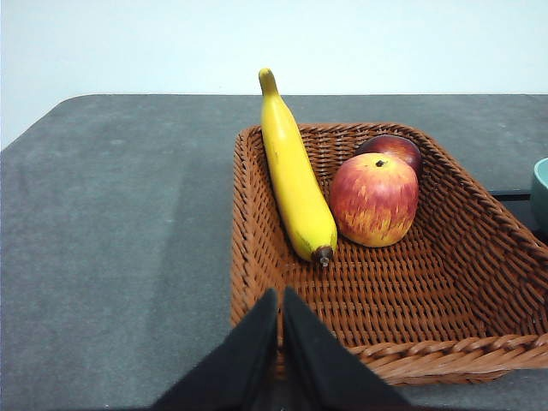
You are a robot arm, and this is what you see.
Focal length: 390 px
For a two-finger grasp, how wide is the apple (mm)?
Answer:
67
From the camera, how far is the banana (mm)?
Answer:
322
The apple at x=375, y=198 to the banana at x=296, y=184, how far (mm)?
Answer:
67
